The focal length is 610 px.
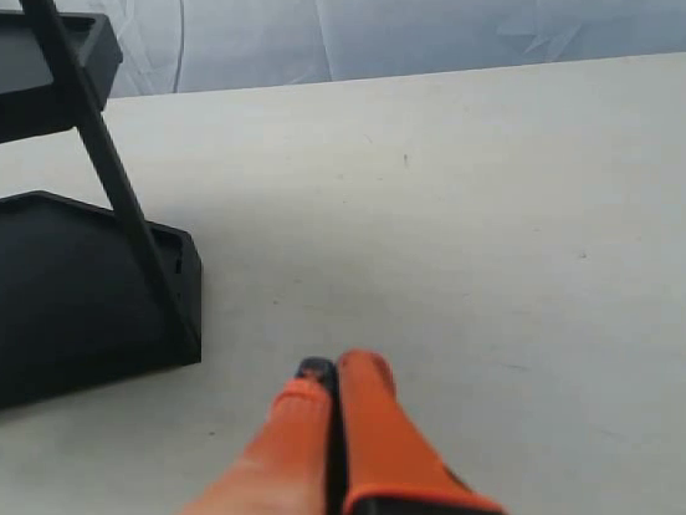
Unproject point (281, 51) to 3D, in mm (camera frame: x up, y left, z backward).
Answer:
(268, 80, -793)

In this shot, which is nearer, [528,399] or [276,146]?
[528,399]

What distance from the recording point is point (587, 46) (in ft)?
2.315

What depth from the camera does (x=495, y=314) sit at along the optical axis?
1.210 ft

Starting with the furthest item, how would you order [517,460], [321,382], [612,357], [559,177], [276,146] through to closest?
[276,146] → [559,177] → [612,357] → [517,460] → [321,382]

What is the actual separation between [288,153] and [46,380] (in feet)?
0.994

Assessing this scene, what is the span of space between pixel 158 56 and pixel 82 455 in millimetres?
653

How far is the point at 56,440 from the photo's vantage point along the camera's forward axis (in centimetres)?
33.7

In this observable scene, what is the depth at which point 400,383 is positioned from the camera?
0.337 meters

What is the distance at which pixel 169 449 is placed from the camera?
0.327 meters

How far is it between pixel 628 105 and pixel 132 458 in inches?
19.28

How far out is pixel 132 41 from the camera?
0.840 meters

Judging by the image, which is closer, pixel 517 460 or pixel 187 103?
pixel 517 460

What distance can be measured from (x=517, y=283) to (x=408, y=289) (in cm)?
6.8

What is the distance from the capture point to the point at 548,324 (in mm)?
356

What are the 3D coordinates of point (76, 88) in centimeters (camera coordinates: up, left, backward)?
(7.2, 11.4, -26.3)

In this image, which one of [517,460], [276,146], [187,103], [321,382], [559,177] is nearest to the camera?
[321,382]

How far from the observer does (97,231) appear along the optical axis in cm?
46.9

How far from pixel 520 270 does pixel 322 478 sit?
34.1 centimetres

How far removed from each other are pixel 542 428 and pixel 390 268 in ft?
0.497

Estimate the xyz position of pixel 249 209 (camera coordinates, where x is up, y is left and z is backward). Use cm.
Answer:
(4.0, 7.8, -50.7)

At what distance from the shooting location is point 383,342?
0.363m

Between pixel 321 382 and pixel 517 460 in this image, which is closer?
pixel 321 382
